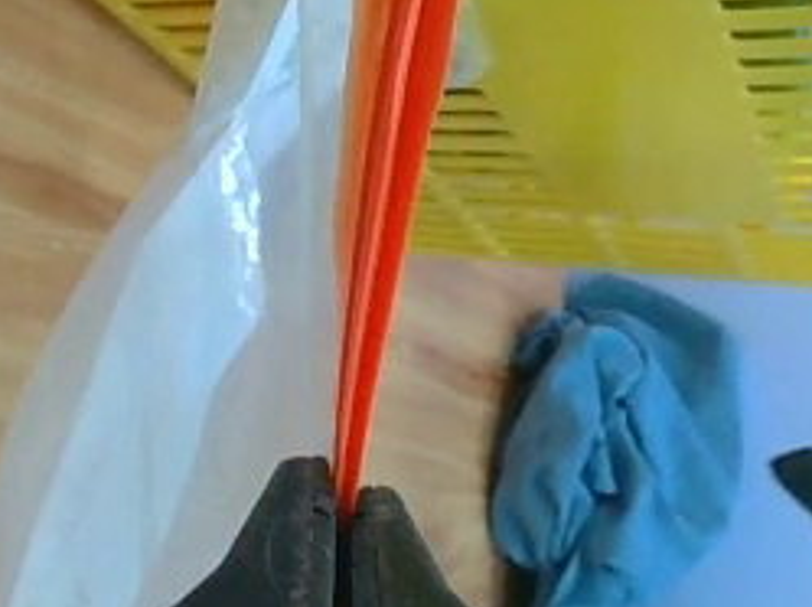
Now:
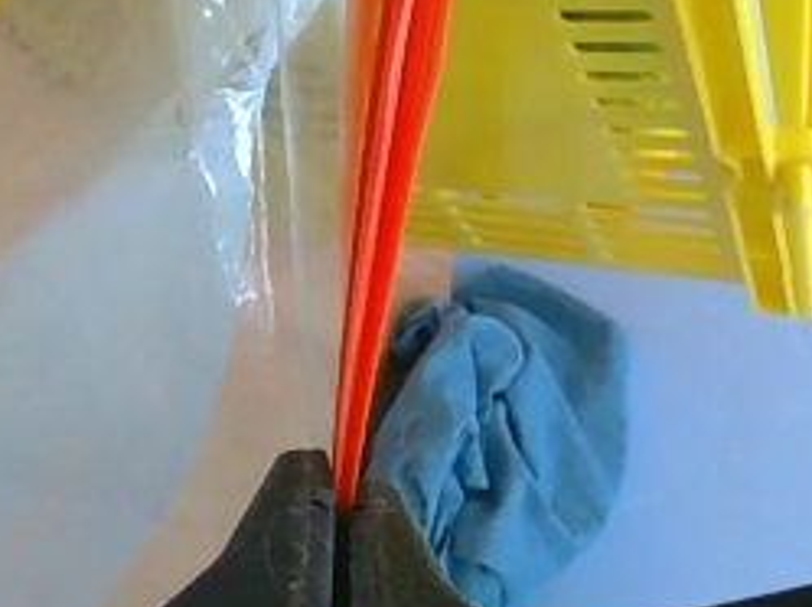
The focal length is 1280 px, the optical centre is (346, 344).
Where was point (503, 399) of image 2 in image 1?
[624, 406]
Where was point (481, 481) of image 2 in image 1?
[608, 486]
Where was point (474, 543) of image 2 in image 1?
[605, 546]
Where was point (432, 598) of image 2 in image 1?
on the gripper
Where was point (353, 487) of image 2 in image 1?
on the gripper
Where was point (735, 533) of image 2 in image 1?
out of view
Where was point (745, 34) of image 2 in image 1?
out of view
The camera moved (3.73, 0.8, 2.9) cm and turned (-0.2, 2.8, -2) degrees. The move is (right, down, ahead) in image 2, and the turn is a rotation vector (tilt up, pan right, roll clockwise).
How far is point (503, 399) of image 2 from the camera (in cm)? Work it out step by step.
Match in image 1: (624, 406)
Lens distortion: small
Without the rotation = (624, 406) rotated by (0.2, -2.8, 2) degrees = (557, 409)
Parallax in x = 557 - 503 = 54 px
Pixels from centre = 557 - 346 = 211 px
Depth = (focal length * move right - pixels from centre * move ahead) / parallax = (1280 * 3.73 - 211 * 2.9) / 54 = (4774.4 - 611.9) / 54 = 4162.5 / 54 = 77.1 cm
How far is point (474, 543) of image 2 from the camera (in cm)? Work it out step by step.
Match in image 1: (605, 546)
Lens distortion: small
Without the rotation = (605, 546) rotated by (0.2, -2.8, 2) degrees = (533, 547)
Parallax in x = 533 - 474 = 59 px
Pixels from centre = 533 - 346 = 187 px
Depth = (focal length * move right - pixels from centre * move ahead) / parallax = (1280 * 3.73 - 187 * 2.9) / 59 = (4774.4 - 542.3) / 59 = 4232.1 / 59 = 71.7 cm
